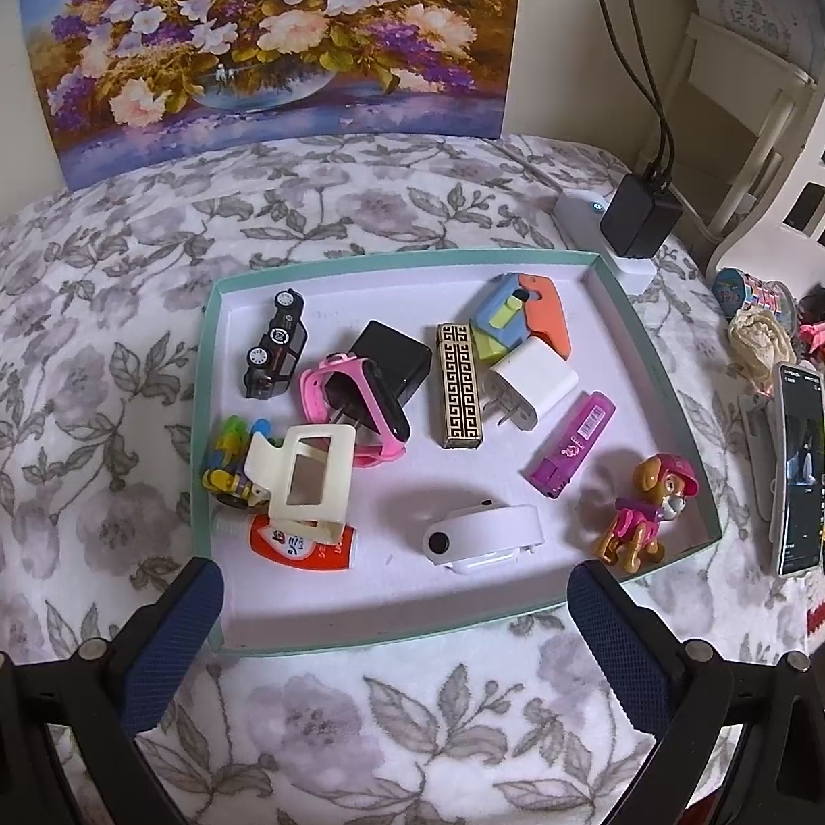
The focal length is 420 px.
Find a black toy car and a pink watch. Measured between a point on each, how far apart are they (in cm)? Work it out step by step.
Black toy car: at (273, 361), depth ≈ 22.6 cm
Pink watch: at (344, 376), depth ≈ 21.9 cm
Gap in the image plane ≈ 4.3 cm
Depth gap = 22.6 - 21.9 = 0.7 cm
Distance = √(gap in the image plane² + depth gap²) = √(4.3² + 0.7²) = 4.4 cm
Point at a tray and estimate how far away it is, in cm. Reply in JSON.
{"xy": [393, 595], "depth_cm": 20.6}
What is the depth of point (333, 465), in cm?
18.4
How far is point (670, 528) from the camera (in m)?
0.221
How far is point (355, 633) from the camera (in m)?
0.197
